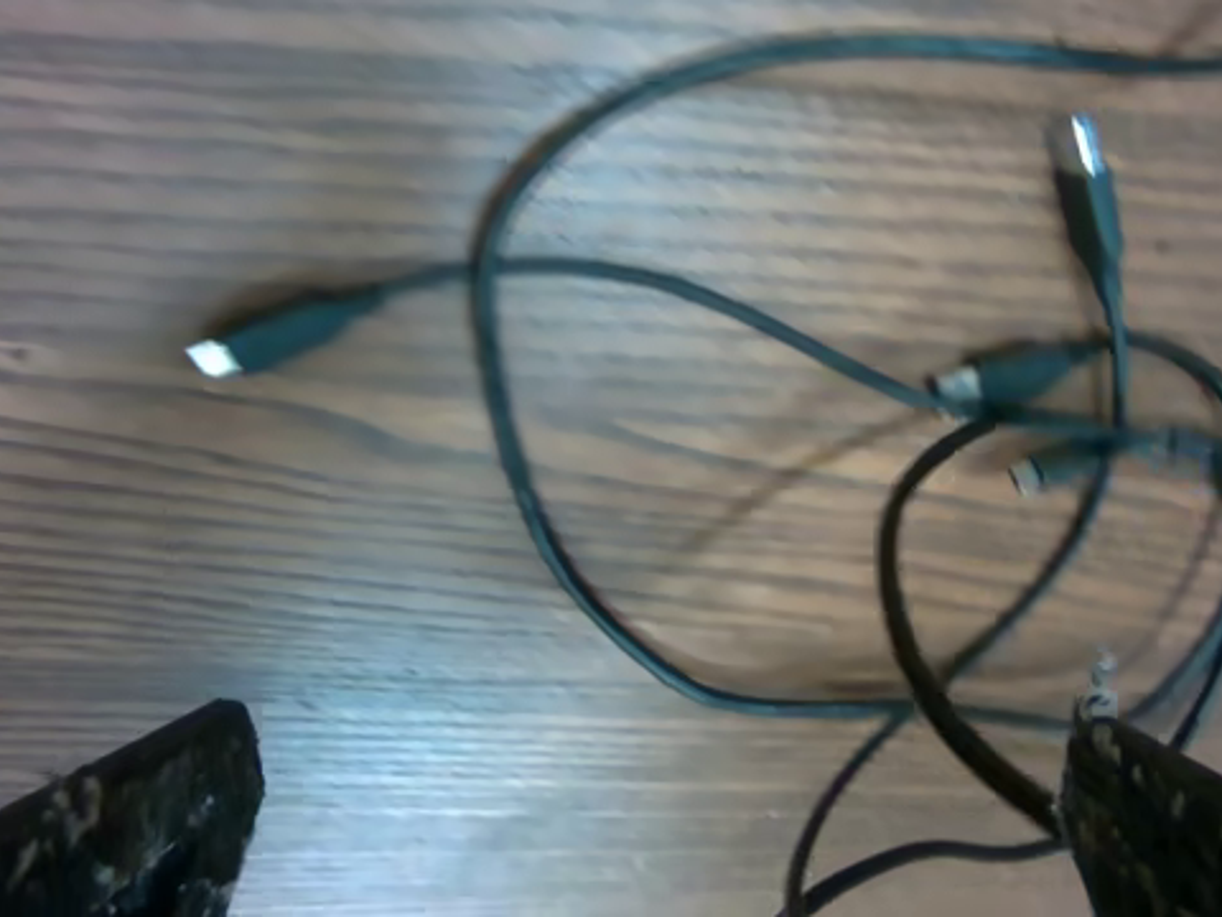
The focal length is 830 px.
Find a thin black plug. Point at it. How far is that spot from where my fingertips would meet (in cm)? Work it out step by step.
Where the fingertips would meet: at (664, 753), depth ≈ 9.5 cm
Thin black plug: at (294, 329), depth ≈ 18.2 cm
Forward = object depth - fingertip depth = 18.2 - 9.5 = 8.7 cm
Right of the fingertips ≈ -8.3 cm
Down from the fingertips ≈ -6.2 cm
Total distance = √(forward² + right² + down²) = √(8.7² + (-8.3)² + (-6.2)²) = 13.5 cm
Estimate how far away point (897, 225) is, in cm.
21.6
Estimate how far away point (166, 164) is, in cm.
17.0
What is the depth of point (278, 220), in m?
0.178
